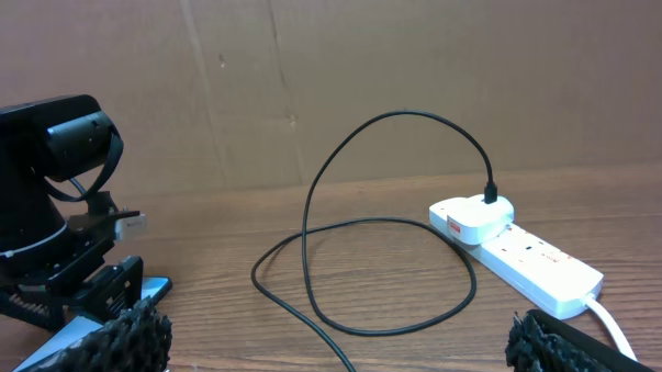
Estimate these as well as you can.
<question>Along the gripper's forward direction, how far do the fingertips have left to the strip at (533,261)? Give it in meters. Just the number.</question>
<answer>0.215</answer>
<question>Relative to where the hand is now, is the strip at (533,261) left or right?</question>
<answer>right</answer>
